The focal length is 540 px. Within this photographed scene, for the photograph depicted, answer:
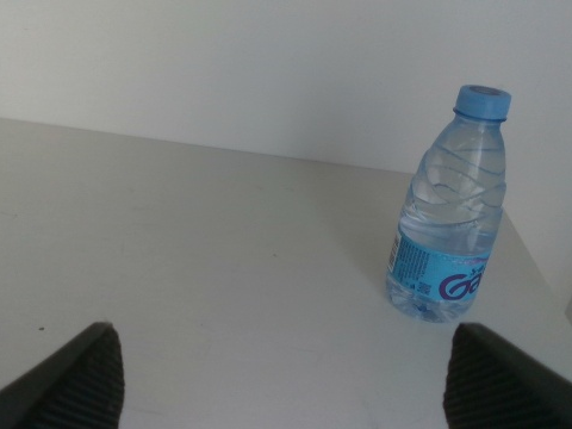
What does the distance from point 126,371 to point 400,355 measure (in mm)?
177

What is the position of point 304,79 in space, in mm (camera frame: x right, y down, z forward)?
(20, -150, 602)

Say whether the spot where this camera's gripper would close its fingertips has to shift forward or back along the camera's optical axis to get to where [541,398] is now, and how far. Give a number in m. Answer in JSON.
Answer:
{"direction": "back", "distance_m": 0.033}

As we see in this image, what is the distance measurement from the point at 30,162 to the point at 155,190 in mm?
143

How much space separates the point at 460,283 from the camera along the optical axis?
1.213 ft

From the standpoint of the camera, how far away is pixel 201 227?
1.568 ft

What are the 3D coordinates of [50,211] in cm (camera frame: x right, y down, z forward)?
(-21.0, -0.3, 47.0)

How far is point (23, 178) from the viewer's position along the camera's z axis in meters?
0.519

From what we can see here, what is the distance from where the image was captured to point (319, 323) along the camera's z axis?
381 mm

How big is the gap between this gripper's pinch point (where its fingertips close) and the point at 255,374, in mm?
219

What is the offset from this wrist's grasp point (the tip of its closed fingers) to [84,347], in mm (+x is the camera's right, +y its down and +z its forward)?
(-38, -8, -20)

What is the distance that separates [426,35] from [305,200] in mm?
212

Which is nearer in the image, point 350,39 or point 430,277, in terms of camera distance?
point 430,277

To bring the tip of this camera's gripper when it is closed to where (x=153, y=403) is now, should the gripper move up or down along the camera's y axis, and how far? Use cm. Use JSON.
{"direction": "down", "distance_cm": 7.3}

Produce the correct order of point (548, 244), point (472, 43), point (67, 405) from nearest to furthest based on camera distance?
point (67, 405), point (472, 43), point (548, 244)

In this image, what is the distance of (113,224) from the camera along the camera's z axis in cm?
46.2

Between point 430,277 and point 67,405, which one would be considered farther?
point 430,277

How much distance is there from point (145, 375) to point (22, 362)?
7.3 centimetres

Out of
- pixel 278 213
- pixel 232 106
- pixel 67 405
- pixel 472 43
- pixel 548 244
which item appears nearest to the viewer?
pixel 67 405

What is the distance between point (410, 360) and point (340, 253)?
13.1cm

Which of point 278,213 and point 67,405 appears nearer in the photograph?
point 67,405

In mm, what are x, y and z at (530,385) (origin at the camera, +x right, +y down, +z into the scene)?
(39, 28, 90)

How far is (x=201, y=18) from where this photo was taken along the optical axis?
57.4 cm

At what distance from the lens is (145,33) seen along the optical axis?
0.585 metres

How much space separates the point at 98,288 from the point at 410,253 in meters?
0.222

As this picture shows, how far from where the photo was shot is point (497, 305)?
433 mm

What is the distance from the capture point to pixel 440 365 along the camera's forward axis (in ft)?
1.181
